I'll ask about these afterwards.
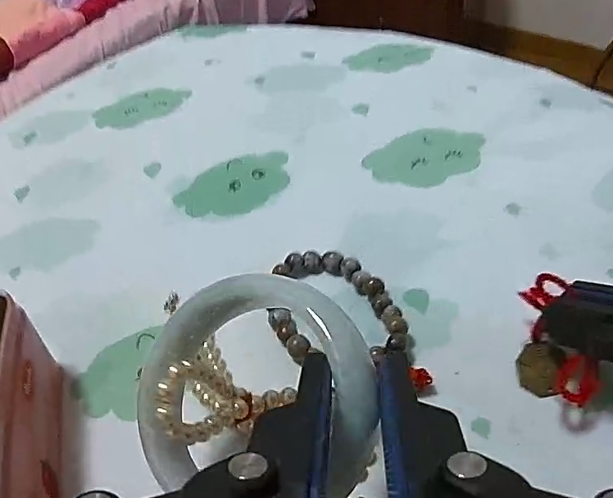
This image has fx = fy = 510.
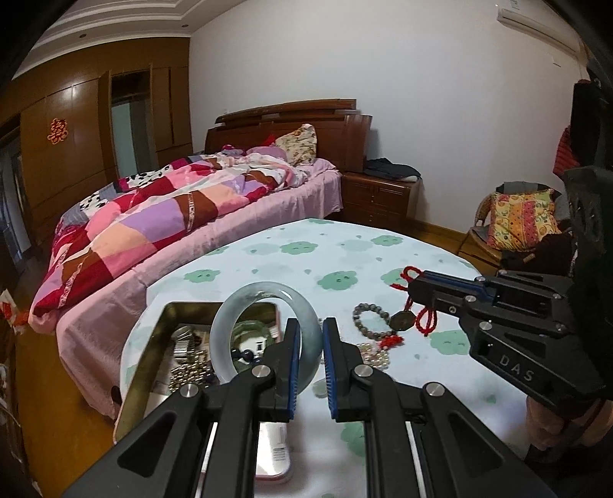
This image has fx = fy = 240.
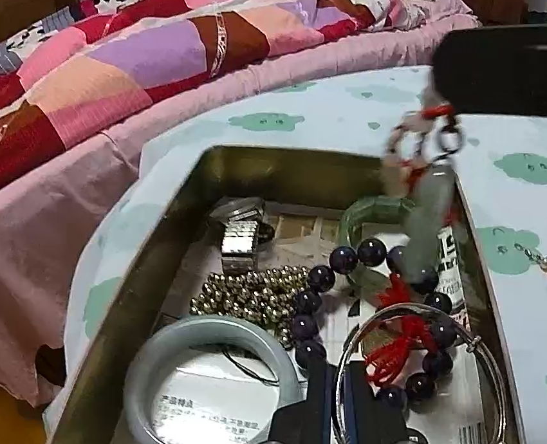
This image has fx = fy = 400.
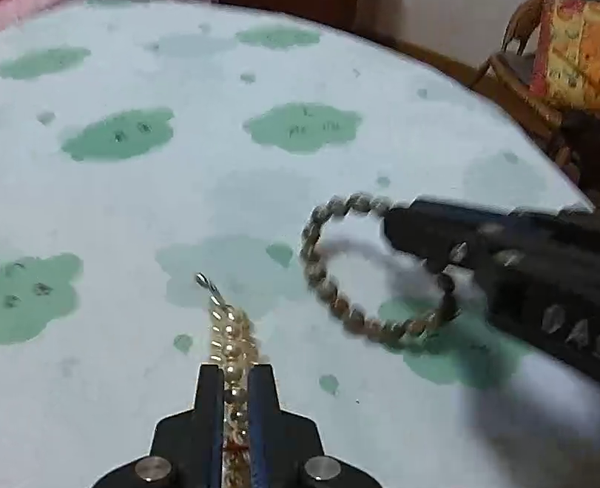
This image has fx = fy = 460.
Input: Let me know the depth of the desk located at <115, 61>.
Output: about 292 mm
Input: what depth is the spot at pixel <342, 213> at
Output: about 201 mm
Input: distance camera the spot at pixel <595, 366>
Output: about 82 mm
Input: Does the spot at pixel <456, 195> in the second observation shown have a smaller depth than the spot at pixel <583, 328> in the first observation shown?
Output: no
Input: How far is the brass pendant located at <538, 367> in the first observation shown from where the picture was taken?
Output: about 178 mm
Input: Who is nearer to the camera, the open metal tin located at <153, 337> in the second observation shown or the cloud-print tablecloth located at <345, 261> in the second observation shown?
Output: the open metal tin
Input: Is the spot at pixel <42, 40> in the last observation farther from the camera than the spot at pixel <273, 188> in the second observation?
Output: no
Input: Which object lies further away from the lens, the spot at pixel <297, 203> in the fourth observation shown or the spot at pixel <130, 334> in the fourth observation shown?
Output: the spot at pixel <297, 203> in the fourth observation shown
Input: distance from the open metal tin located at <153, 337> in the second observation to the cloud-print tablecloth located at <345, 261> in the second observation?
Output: about 334 mm
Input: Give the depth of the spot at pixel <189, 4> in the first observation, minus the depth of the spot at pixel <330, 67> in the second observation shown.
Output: -479 mm
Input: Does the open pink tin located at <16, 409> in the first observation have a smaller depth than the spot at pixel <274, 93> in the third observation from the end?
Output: yes
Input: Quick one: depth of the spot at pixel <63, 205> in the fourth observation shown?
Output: about 202 mm
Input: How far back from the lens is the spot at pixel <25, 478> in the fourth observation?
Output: about 117 mm
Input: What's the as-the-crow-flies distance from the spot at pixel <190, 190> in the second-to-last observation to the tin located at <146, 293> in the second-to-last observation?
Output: about 67 mm
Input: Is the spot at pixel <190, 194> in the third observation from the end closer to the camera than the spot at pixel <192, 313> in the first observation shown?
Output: no
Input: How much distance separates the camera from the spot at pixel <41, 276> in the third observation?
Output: about 701 mm
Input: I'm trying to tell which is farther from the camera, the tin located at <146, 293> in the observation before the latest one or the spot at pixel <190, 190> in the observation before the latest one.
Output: the spot at pixel <190, 190> in the observation before the latest one
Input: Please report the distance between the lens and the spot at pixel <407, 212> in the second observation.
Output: about 1532 mm
